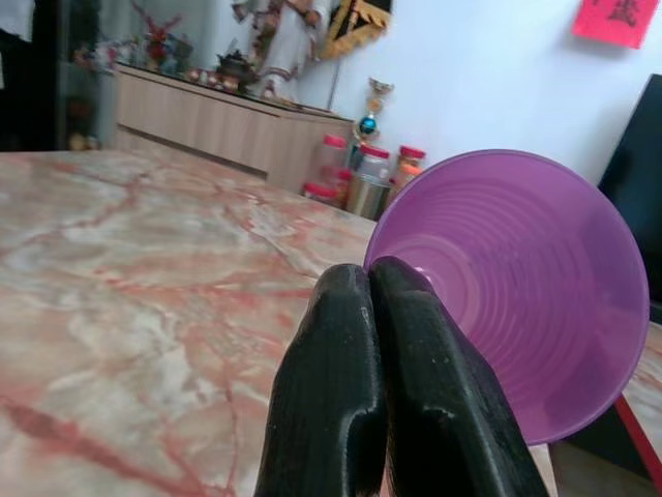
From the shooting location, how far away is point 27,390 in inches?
11.05

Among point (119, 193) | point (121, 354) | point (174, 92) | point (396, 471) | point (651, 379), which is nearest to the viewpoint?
point (396, 471)

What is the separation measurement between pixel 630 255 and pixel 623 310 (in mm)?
15

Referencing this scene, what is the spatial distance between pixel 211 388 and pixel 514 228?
26.4cm

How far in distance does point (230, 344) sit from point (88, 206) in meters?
0.36

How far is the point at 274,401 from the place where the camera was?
0.205 feet

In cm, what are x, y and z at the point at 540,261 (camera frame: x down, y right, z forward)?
(0.4, 7.3, 14.3)

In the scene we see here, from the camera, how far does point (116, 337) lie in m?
0.35

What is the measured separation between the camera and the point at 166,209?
2.173 ft

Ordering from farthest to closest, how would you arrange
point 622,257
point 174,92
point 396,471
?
point 174,92, point 622,257, point 396,471

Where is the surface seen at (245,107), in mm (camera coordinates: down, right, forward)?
(-384, -226, 1117)

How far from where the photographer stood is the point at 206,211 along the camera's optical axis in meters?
0.70

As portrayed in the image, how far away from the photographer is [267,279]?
1.713 feet

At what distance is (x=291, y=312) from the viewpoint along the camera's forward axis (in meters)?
0.46

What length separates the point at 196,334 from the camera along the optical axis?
0.38 meters

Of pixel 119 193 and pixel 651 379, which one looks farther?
pixel 119 193

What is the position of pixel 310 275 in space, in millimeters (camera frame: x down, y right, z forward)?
(35, -26, 568)

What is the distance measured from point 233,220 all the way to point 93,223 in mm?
213

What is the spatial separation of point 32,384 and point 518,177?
0.33 meters

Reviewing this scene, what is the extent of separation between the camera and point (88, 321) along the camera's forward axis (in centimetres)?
36.0

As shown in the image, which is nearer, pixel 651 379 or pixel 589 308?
pixel 589 308

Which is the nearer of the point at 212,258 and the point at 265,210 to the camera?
the point at 212,258

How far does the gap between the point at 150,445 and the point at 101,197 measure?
488mm
